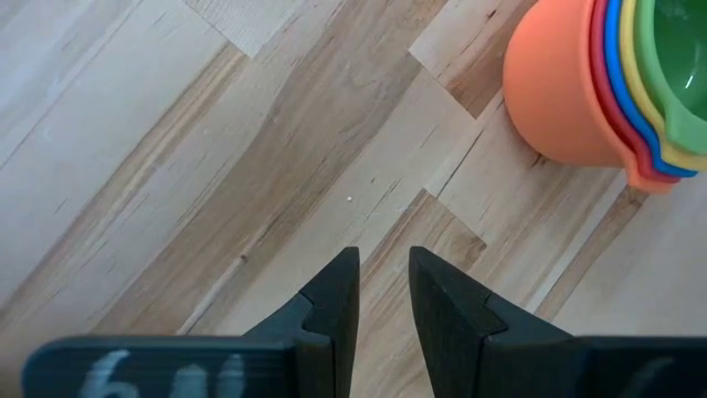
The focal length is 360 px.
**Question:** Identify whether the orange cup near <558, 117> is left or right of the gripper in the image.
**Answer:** Right.

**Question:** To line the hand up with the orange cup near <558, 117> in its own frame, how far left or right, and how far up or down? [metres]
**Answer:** Right 0.066 m / up 0.040 m.

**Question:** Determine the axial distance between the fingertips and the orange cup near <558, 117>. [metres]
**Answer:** About 0.040 m.

